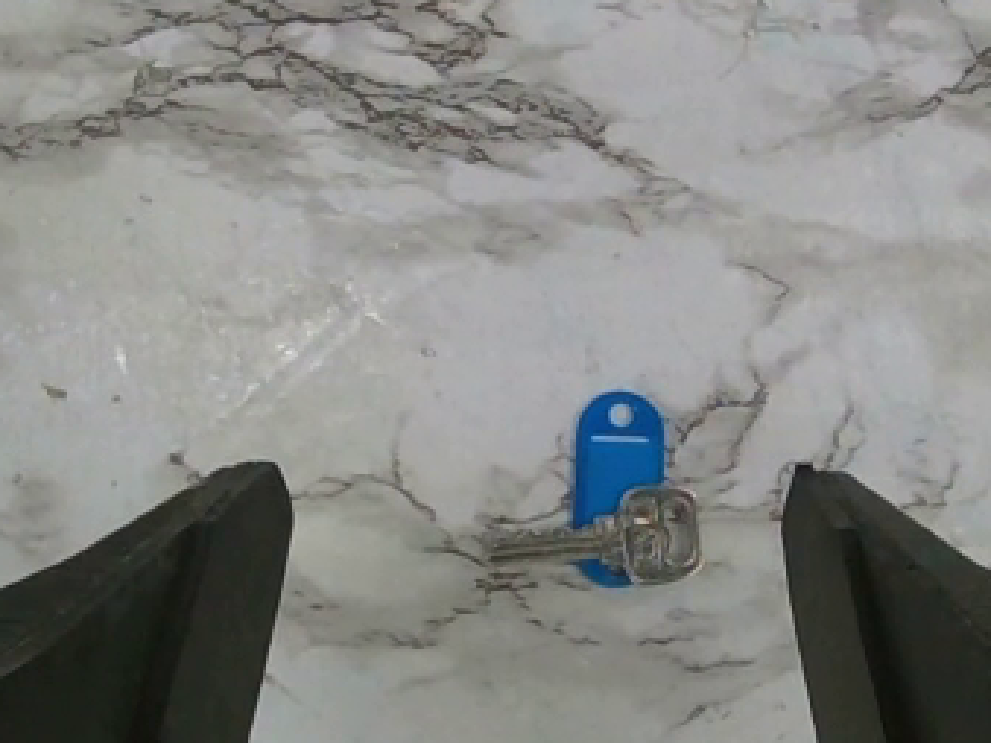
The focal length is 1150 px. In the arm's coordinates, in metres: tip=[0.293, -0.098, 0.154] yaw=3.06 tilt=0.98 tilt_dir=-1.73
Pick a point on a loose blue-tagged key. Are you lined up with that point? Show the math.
Loose blue-tagged key: pixel (621, 513)
Spot straight below the gripper: (494, 480)
Error right in the image ≈ 0.032 m
Error up in the image ≈ -0.007 m
Image right, in the arm's axes = (cos(yaw), sin(yaw)) = (cos(3.06), sin(3.06)) = (-0.997, 0.082)
Image up, in the arm's axes = (-sin(yaw), cos(yaw)) = (-0.082, -0.997)
Move = error right × image right + error up × image up = 0.032 × (-0.997, 0.082) + (-0.007) × (-0.082, -0.997) = (-0.031, 0.010) m
Target = tip + move = (0.293, -0.098) + (-0.031, 0.010) = (0.262, -0.088) m
Distance to move = √((-0.031)² + 0.010²) = 0.033 m
Lined up (within 0.02 m)? 0.033 ≥ 0.02, so no
